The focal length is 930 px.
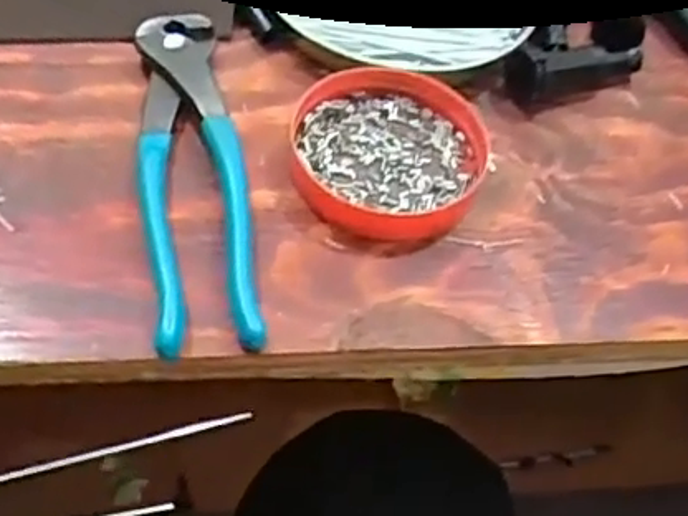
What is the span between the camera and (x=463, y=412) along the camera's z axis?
1240 mm

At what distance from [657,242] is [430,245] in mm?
97

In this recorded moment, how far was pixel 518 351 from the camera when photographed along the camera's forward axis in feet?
1.156

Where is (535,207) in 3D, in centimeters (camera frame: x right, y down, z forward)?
(8.0, -2.1, 39.0)

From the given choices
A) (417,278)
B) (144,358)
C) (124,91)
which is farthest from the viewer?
(124,91)

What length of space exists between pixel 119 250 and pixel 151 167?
0.035 meters

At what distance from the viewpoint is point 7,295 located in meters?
0.332

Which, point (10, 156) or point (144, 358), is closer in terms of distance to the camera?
point (144, 358)

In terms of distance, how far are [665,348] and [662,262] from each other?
0.125 feet

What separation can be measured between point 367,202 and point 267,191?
4.1 cm

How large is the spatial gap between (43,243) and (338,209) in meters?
0.114

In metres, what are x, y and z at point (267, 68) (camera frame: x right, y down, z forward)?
(-0.035, -0.086, 0.421)

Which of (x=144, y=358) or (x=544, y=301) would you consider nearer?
(x=144, y=358)

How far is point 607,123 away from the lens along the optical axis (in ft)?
1.406

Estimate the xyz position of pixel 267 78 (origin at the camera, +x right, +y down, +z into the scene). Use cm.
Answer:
(-3.4, -8.0, 41.6)

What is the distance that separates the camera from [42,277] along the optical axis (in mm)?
339

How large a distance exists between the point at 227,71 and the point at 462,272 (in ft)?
0.463

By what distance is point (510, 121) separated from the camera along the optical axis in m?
0.419

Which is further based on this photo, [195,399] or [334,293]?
[195,399]

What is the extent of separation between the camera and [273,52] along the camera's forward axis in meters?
0.428

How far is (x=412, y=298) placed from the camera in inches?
13.88

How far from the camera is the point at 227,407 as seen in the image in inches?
43.07

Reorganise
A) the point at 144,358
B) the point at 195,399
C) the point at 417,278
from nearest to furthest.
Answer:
the point at 144,358, the point at 417,278, the point at 195,399
